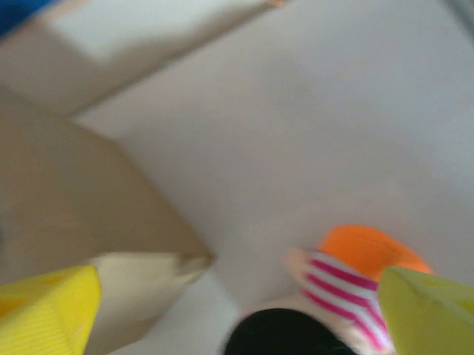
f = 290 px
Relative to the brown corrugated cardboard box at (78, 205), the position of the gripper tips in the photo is lower.
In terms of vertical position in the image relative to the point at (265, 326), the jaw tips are further up.
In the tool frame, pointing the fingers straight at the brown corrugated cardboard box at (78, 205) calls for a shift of 0.109 m to the left and 0.033 m down.
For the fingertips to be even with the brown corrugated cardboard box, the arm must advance 0.097 m.
